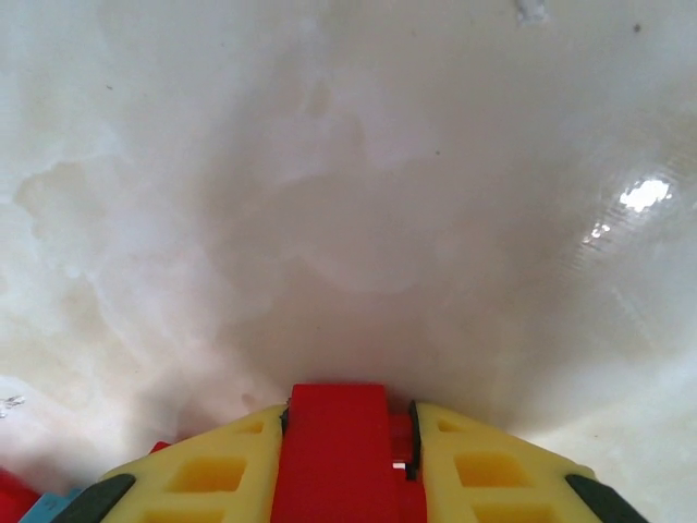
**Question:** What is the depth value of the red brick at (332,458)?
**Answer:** Approx. 7.7 centimeters.

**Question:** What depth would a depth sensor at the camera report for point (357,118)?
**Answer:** Approx. 7.1 centimeters.

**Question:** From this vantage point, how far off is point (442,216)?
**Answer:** Approx. 7.5 centimeters.

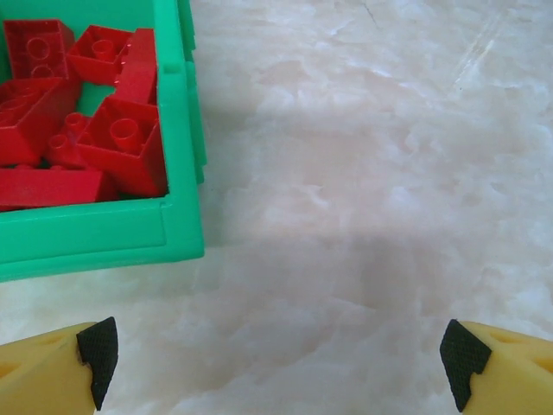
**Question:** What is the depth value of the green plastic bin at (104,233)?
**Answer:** Approx. 13.5 centimeters.

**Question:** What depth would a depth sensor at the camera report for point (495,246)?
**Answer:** Approx. 18.6 centimeters.

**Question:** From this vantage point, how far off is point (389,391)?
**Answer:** Approx. 15.0 centimeters.

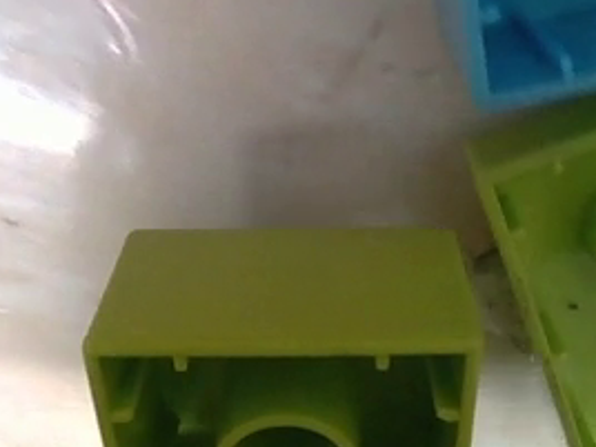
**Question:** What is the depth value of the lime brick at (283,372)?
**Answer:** Approx. 7.8 centimeters.

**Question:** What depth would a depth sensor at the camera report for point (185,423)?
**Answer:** Approx. 8.8 centimeters.

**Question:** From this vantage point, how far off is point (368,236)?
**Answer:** Approx. 8.5 centimeters.

